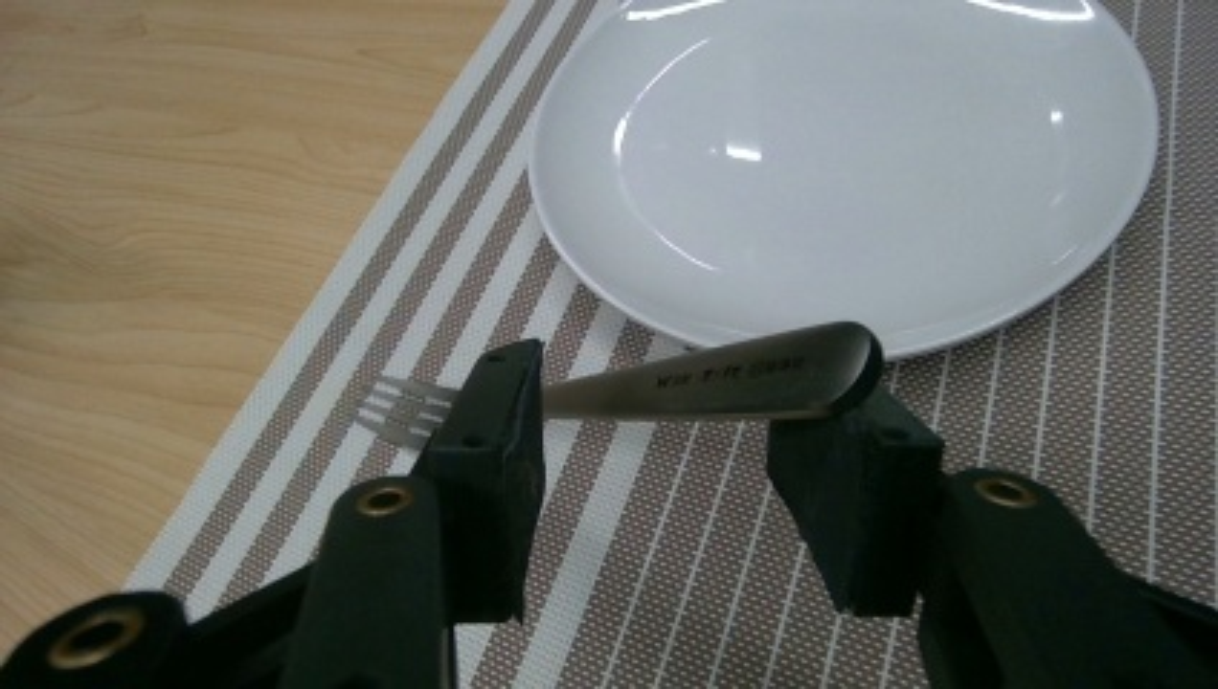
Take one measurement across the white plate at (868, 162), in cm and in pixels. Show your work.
Real size ≈ 18.7 cm
Edge pixels: (532, 179), (1147, 179)
Size in the image = 1147 - 532 = 615 px
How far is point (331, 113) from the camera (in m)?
0.30
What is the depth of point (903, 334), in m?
0.17
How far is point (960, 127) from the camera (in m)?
0.21
